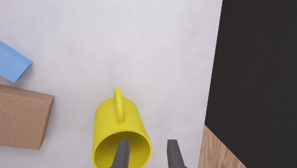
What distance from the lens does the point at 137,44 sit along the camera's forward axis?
11.53 inches

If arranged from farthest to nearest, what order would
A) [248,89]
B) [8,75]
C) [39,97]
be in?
[248,89]
[39,97]
[8,75]

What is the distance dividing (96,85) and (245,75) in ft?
1.271

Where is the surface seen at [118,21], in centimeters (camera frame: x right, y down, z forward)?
(-4.8, -10.0, 27.3)

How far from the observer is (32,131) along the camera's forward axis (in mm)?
271

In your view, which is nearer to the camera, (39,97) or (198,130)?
(39,97)

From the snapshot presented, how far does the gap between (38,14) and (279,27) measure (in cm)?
45.0

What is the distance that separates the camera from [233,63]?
19.60 inches

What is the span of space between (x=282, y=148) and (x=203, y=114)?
186 mm

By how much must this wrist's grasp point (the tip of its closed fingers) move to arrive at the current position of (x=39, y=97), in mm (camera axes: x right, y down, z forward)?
(-170, -27, 135)

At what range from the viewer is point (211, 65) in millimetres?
345

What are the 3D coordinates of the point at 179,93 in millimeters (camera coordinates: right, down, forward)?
(63, 19, 348)

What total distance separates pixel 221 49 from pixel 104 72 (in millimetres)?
406

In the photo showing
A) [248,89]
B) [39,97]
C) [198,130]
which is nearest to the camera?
[39,97]

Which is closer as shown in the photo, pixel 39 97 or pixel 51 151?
pixel 39 97

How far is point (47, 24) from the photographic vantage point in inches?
9.85

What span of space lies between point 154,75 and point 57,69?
165 mm

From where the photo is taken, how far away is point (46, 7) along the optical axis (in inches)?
9.56

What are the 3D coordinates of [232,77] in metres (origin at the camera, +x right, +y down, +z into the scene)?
(0.249, -0.020, 0.506)

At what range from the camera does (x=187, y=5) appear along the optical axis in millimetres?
291

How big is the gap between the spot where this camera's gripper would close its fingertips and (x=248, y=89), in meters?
0.418

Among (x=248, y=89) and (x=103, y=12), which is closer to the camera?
(x=103, y=12)

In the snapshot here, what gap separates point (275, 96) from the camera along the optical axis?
0.380 m

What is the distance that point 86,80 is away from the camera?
0.292 metres

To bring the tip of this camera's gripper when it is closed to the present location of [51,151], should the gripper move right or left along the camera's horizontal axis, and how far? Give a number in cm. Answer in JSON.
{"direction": "left", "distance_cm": 18.4}

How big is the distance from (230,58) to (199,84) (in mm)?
222

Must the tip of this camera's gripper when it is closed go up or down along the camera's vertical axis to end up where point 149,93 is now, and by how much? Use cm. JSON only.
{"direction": "up", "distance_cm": 2.9}
